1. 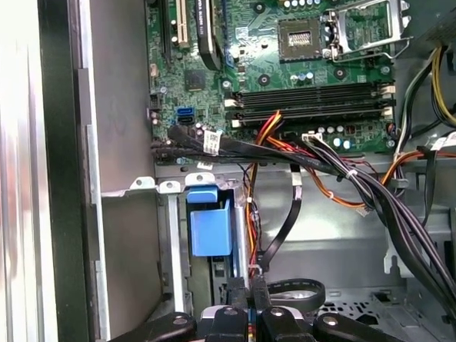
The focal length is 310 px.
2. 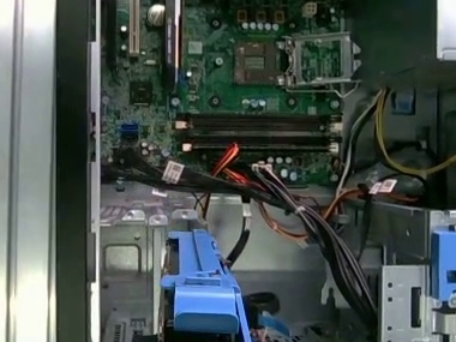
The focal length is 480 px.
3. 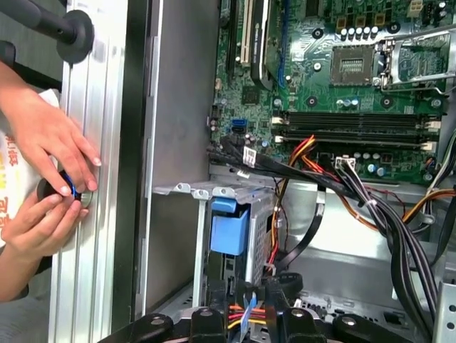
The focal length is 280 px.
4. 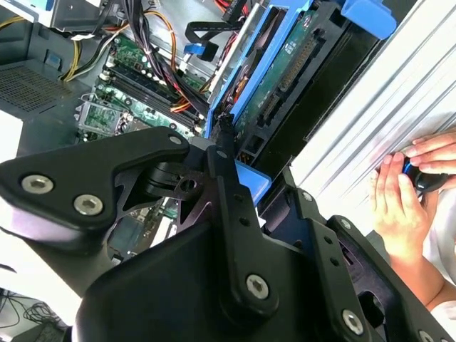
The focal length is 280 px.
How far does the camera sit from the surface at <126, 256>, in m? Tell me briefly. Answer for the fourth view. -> Approximately 0.405 m.
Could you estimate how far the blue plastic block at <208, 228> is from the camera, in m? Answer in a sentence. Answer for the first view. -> The blue plastic block at <208, 228> sits about 0.174 m away.
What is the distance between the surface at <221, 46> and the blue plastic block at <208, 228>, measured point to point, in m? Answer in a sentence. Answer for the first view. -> I get 0.181 m.
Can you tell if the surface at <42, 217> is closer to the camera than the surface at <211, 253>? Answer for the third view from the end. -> no
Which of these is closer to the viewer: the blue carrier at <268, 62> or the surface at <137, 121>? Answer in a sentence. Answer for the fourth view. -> That would be the blue carrier at <268, 62>.
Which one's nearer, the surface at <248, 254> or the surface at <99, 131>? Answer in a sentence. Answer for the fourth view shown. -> The surface at <248, 254> sits closer.
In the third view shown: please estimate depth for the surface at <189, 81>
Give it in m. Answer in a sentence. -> The camera is 0.298 m from the surface at <189, 81>.
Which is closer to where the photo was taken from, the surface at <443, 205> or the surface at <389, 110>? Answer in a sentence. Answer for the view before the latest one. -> The surface at <443, 205> is nearer.
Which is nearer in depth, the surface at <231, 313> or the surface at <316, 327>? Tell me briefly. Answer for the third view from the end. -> Going with the surface at <231, 313>.
